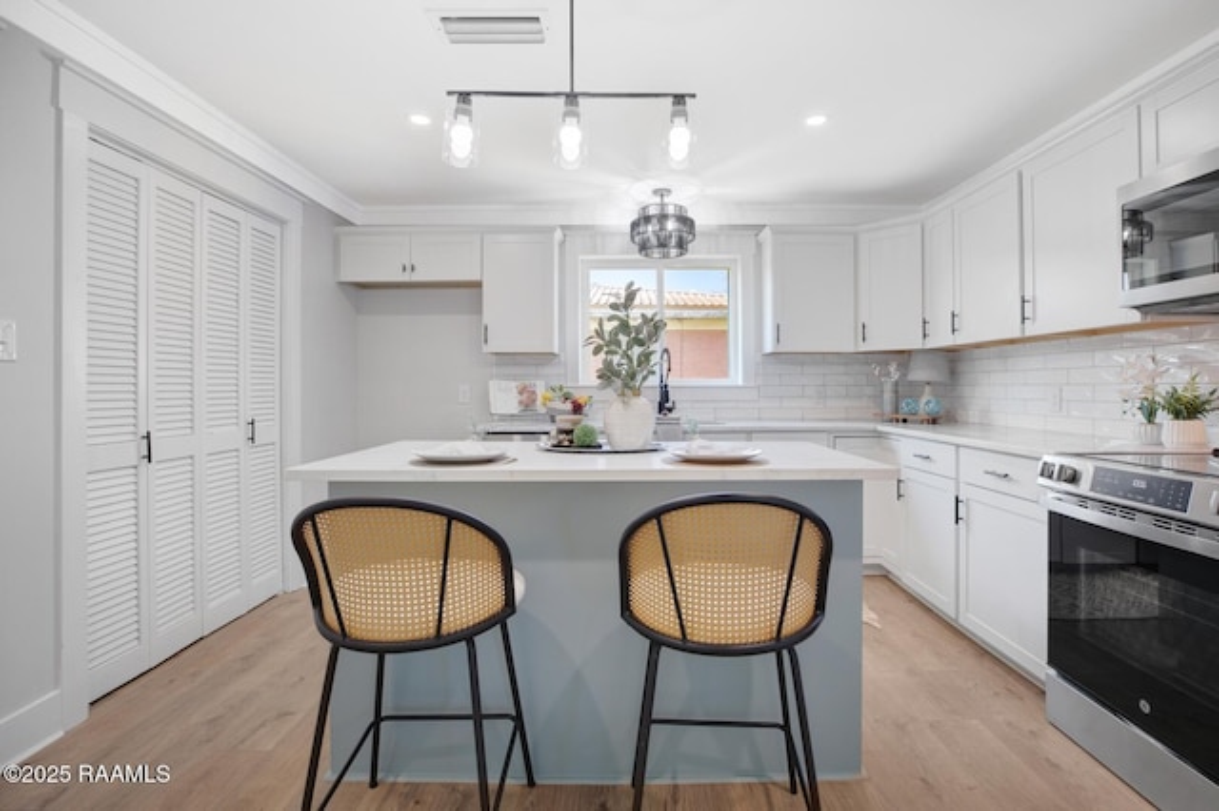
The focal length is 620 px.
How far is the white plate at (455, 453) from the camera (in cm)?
173.6
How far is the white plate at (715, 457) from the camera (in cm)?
173.2
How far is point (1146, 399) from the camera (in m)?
2.410
